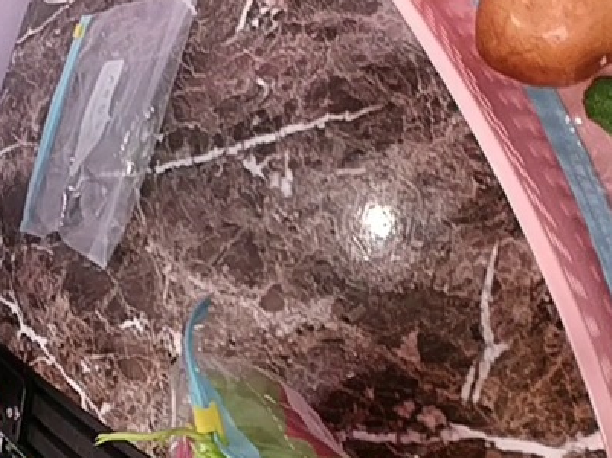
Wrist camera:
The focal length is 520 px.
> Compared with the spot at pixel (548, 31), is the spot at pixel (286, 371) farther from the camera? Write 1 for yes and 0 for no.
1
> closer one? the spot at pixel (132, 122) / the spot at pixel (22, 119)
The spot at pixel (132, 122).
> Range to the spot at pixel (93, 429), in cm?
35.6 cm.
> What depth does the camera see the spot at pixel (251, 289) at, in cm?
29.9 cm.
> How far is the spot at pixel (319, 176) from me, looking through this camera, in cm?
28.7 cm.
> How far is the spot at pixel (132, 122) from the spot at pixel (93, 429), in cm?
23.9 cm.
